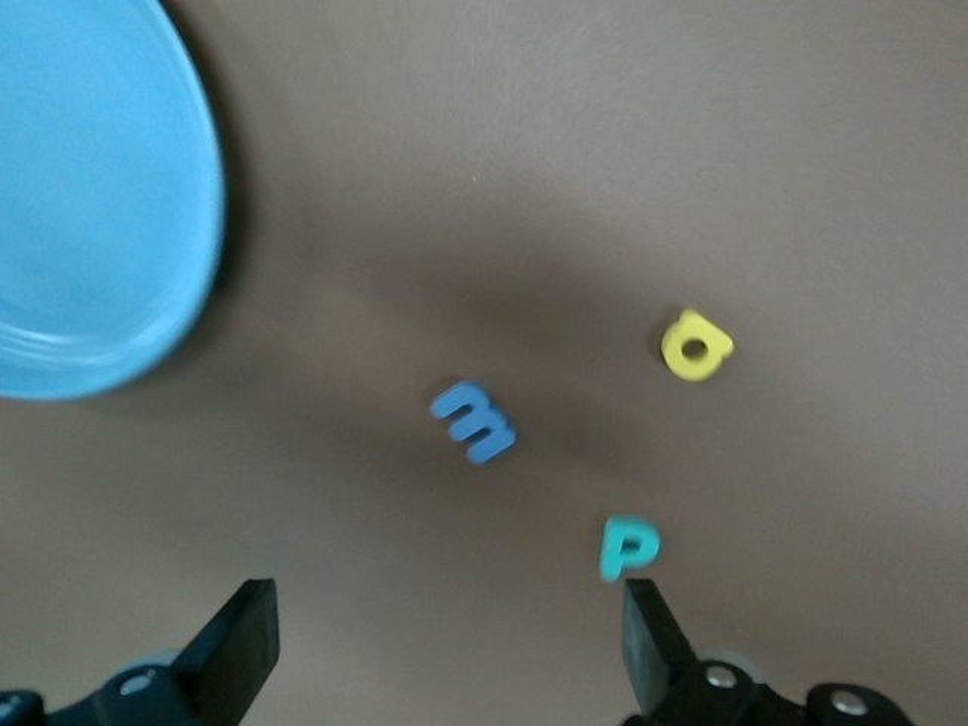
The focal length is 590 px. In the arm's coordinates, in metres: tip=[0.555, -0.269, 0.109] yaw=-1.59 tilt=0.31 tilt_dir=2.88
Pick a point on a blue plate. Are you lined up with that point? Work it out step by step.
Blue plate: pixel (112, 188)
Where the gripper would land: (483, 417)
Gap right in the image ≈ -0.149 m
Gap up in the image ≈ 0.101 m
Image right, in the arm's axes = (cos(yaw), sin(yaw)) = (cos(-1.59), sin(-1.59)) = (-0.019, -1.000)
Image up, in the arm's axes = (-sin(yaw), cos(yaw)) = (1.000, -0.019)
Move = gap right · image right + gap up · image up = -0.149 · (-0.019, -1.000) + 0.101 · (1.000, -0.019) = (0.104, 0.147) m
Target = tip + move = (0.555, -0.269) + (0.104, 0.147) = (0.659, -0.122) m
Distance to move = √(0.104² + 0.147²) = 0.180 m
Lined up (within 0.02 m)? 0.180 ≥ 0.02, so no
